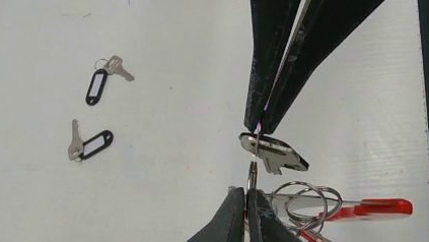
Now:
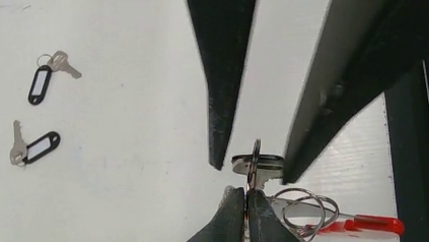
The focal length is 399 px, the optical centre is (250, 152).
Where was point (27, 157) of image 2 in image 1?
[83, 153]
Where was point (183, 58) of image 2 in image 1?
[228, 63]
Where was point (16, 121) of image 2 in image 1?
[74, 120]
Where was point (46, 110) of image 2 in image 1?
[101, 110]
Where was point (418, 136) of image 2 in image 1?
out of view
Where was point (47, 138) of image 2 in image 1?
[101, 136]
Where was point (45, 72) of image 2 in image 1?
[101, 75]
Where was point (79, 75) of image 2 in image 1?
[132, 78]
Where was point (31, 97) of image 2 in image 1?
[89, 98]
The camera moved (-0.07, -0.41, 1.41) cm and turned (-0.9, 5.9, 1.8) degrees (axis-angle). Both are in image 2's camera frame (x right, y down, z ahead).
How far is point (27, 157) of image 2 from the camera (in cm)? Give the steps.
In image 1: (83, 153)
Lens distortion: small
Corrected for the turn = (83, 153) rotated by (0.9, -5.9, -1.8) degrees = (32, 153)
Shift in x = 32 - 27 = 5 px, too small to triangulate
Estimated depth ~ 41.8 cm
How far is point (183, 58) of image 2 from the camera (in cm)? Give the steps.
In image 1: (228, 63)
Lens distortion: small
Corrected for the turn = (228, 63) rotated by (0.9, -5.9, -1.8) degrees = (183, 57)
Shift in y = 57 - 58 = -1 px, too small to triangulate
Estimated depth ~ 40.7 cm
